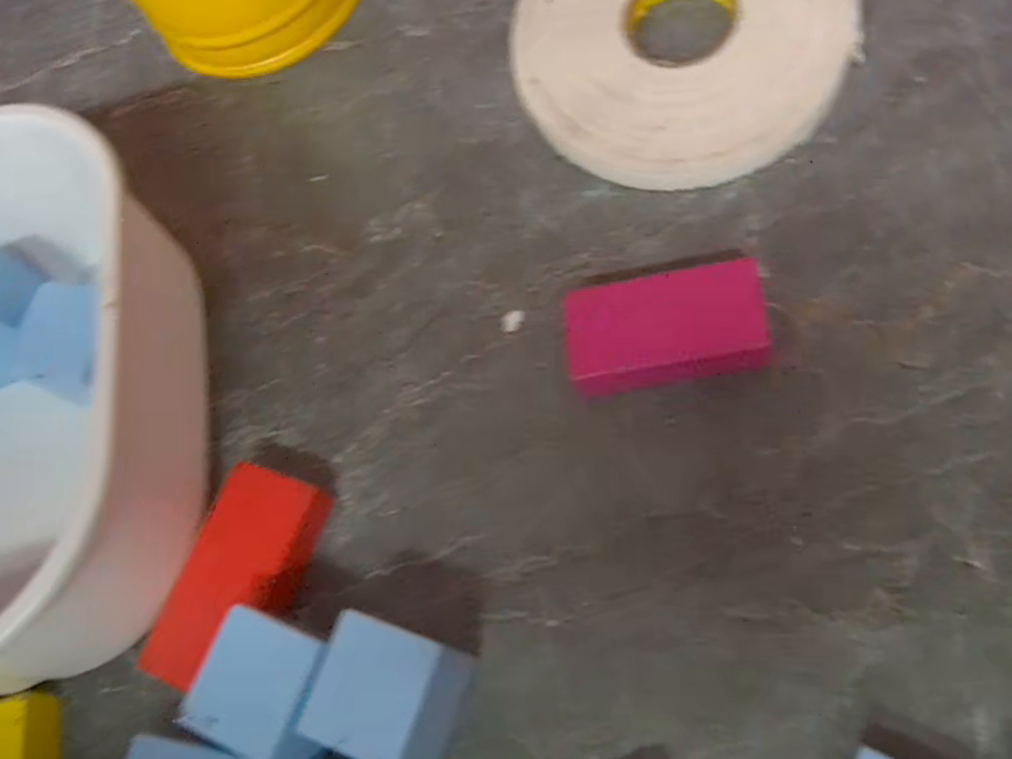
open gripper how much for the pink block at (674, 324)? The breadth of the pink block at (674, 324) is about 3.1 cm.
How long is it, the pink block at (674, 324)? The longest visible dimension of the pink block at (674, 324) is 6.0 cm.
